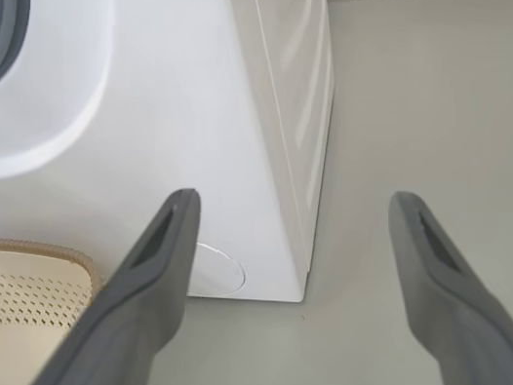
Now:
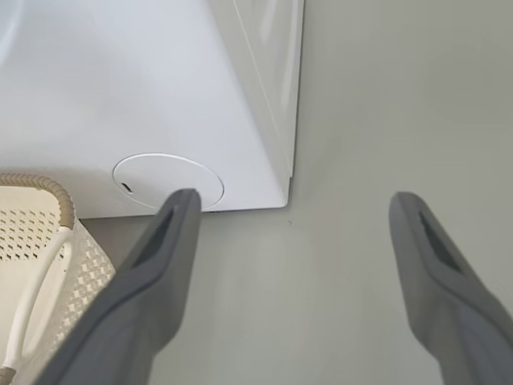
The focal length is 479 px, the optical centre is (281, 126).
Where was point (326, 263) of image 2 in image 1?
[336, 366]
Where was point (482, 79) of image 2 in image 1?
[497, 196]
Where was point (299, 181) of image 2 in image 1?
[315, 280]
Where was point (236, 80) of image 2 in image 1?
[273, 183]
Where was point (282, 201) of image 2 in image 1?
[298, 295]
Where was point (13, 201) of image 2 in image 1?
[44, 268]
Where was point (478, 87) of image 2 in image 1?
[493, 204]
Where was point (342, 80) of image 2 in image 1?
[364, 182]
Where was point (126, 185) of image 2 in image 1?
hidden
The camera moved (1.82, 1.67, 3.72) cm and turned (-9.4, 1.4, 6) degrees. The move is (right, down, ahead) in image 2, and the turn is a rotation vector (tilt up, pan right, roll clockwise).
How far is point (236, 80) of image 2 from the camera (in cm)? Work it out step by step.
Same point in image 1: (273, 183)
Lens distortion: small
With the camera's turn undone = (273, 183) rotated by (9.4, -1.4, -6) degrees = (263, 105)
Parallax in x = 263 - 236 = 27 px
Pixels from centre = 263 - 281 = -18 px
Depth = (focal length × move right - pixels from centre × move ahead) / parallax = (479 × 1.82 - (-18) × 3.72) / 27 = (871.78 - (-66.96)) / 27 = 938.74 / 27 = 34.8 cm
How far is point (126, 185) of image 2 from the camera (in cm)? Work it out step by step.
Same point in image 1: hidden, so can't triangulate
Depth ≈ 45.5 cm
